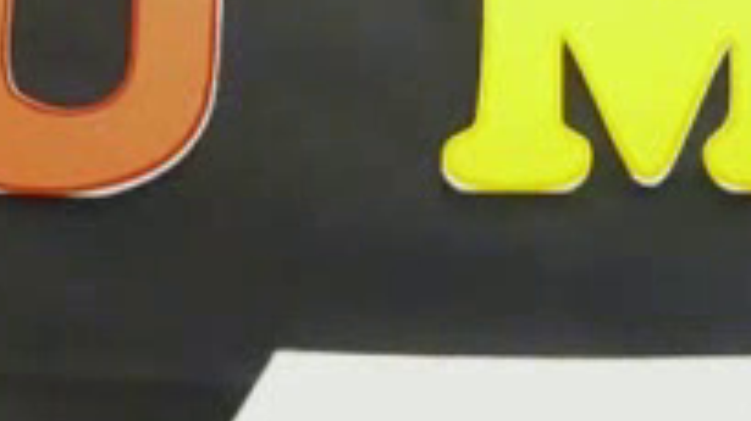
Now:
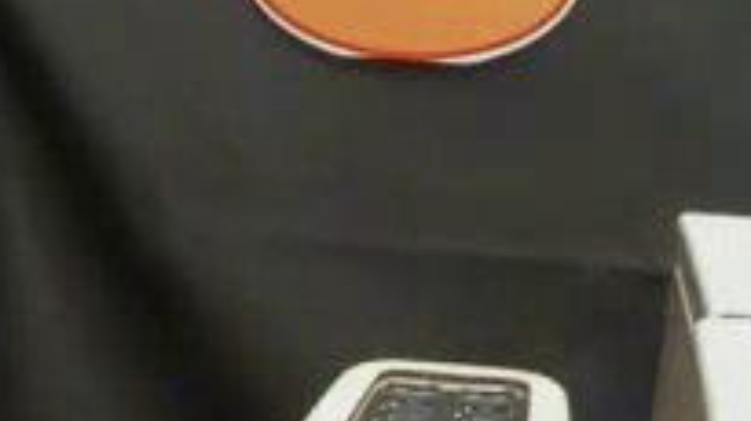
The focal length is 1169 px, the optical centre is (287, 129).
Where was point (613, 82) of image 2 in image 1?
[247, 207]
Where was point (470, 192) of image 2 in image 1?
[106, 317]
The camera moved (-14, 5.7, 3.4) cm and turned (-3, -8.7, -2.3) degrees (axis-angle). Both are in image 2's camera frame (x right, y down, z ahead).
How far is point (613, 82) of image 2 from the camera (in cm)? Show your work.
Same point in image 1: (247, 207)
Lens distortion: too large to triangulate
Depth by eye ≈ 80.1 cm
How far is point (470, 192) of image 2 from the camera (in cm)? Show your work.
Same point in image 1: (106, 317)
Lens distortion: too large to triangulate
Depth by eye ≈ 82.1 cm
